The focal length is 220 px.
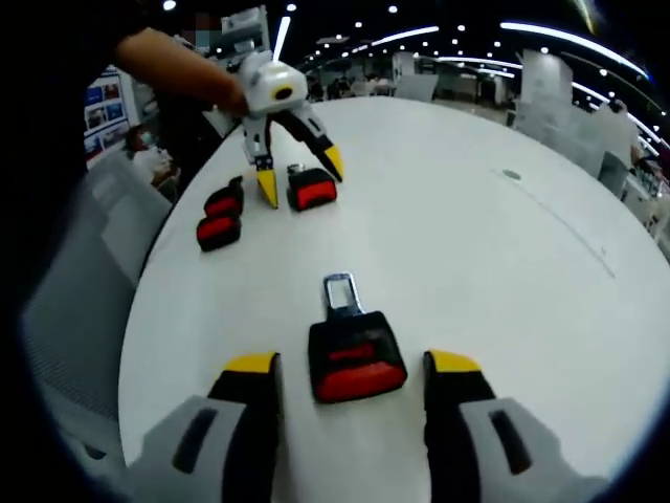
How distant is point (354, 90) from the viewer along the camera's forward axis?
4.04 meters

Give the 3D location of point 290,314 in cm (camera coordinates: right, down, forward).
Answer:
(-3.9, 4.3, 15.9)

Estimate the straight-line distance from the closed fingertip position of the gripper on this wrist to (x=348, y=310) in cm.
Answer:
3.0

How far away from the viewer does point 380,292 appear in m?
0.17

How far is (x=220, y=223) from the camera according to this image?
211 mm

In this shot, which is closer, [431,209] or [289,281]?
[289,281]

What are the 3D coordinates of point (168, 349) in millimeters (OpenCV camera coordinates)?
(-156, 83, 139)

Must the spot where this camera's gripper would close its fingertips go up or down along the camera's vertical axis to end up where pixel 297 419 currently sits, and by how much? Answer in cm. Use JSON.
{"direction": "down", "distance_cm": 3.6}

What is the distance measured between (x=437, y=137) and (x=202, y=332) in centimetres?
57.8

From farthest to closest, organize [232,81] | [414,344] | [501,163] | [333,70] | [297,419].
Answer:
[333,70], [501,163], [232,81], [414,344], [297,419]

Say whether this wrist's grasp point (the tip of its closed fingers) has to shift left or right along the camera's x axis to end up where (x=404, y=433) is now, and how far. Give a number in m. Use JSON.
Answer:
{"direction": "right", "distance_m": 0.032}

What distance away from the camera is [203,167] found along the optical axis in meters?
0.51

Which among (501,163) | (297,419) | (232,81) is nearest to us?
(297,419)

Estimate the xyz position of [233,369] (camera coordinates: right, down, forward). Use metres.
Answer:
(-0.050, 0.052, 0.084)

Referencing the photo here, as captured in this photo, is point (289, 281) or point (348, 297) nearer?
point (348, 297)

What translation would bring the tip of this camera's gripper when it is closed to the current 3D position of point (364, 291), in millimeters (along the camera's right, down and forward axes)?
(13, -35, 42)

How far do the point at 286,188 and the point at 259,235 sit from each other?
0.11 metres

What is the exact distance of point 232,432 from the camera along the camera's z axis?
45mm

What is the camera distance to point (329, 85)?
4.44 meters

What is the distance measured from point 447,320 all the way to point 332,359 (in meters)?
0.09

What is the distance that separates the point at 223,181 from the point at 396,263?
0.38 meters

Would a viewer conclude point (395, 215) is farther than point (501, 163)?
No

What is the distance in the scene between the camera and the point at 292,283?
0.18m

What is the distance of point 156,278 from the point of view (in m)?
0.20

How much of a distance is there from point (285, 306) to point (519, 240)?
0.25m

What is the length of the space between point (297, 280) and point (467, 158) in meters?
0.39

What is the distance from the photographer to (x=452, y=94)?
4020mm
